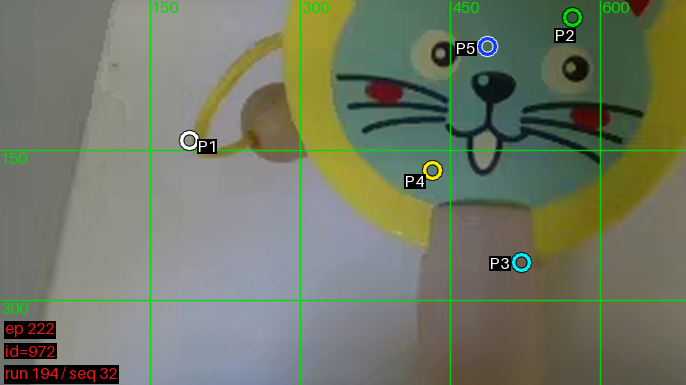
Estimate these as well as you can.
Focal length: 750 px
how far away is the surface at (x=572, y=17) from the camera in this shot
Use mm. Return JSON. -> {"estimate_mm": 90}
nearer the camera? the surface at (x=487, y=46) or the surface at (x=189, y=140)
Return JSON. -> {"estimate": "surface at (x=487, y=46)"}
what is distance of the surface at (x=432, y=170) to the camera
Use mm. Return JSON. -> {"estimate_mm": 92}
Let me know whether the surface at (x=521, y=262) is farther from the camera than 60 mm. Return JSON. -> {"estimate": true}
